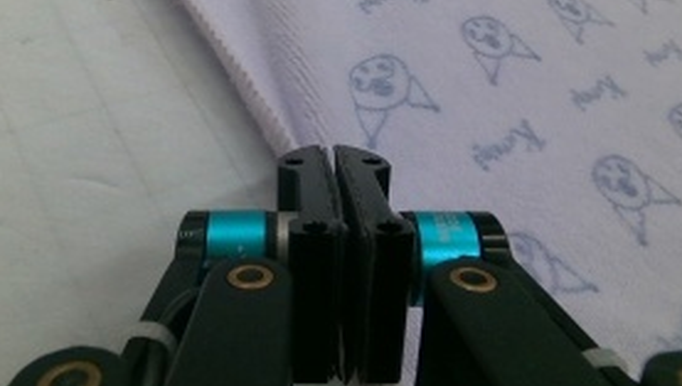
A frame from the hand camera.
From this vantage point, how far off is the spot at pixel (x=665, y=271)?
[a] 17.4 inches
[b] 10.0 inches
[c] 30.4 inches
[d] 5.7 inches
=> [d] 5.7 inches
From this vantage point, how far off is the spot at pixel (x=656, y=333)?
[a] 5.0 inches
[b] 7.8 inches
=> [a] 5.0 inches
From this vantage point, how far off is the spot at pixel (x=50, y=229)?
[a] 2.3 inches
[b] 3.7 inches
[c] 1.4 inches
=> [b] 3.7 inches
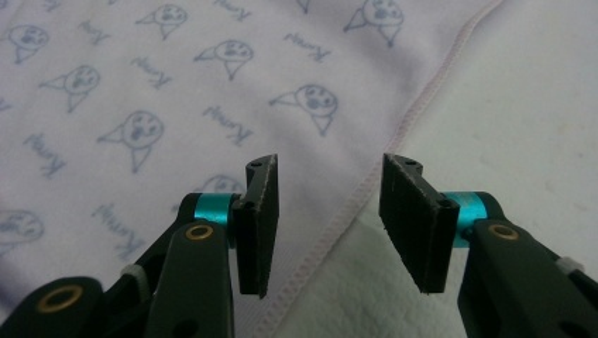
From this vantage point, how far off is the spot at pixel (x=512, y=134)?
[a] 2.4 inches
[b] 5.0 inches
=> [b] 5.0 inches
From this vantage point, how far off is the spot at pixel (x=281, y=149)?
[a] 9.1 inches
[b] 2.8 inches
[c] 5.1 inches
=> [c] 5.1 inches
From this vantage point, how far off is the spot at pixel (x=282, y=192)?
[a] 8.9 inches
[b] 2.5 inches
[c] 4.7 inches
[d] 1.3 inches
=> [c] 4.7 inches
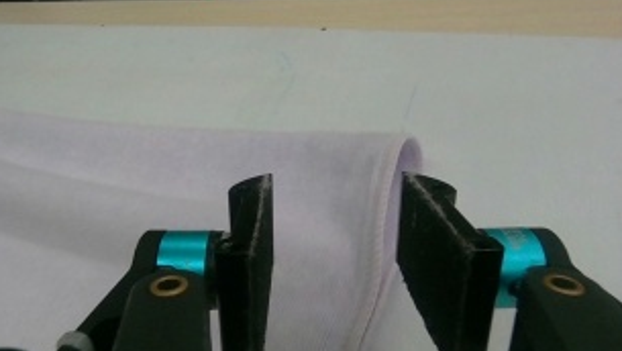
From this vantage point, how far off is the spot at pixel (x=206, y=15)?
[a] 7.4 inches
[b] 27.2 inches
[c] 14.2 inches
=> [c] 14.2 inches
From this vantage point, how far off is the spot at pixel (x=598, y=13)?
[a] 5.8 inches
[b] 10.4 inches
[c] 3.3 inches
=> [b] 10.4 inches
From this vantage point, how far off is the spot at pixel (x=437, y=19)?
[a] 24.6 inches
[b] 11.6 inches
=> [b] 11.6 inches
